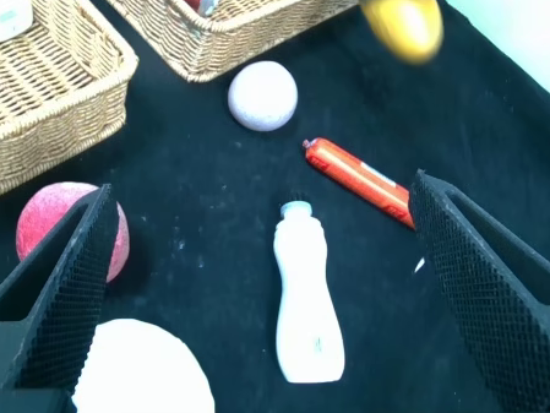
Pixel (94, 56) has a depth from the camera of 30.8 centimetres.
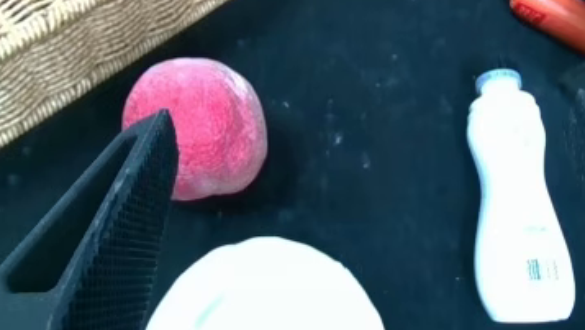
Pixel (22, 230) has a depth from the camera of 26.7 centimetres.
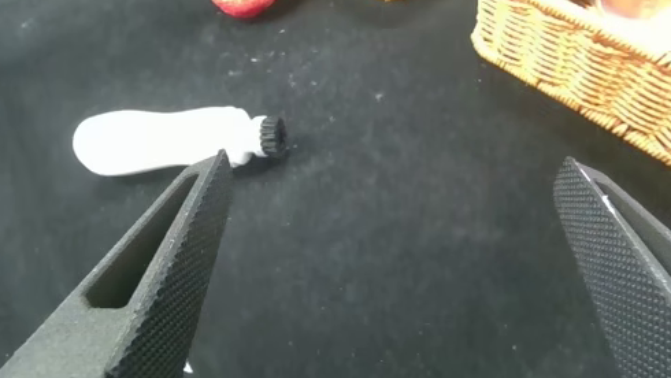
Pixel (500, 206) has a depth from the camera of 25.6 centimetres.
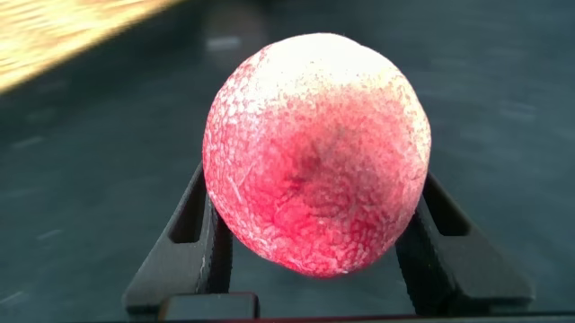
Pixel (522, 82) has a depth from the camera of 17.1 centimetres.
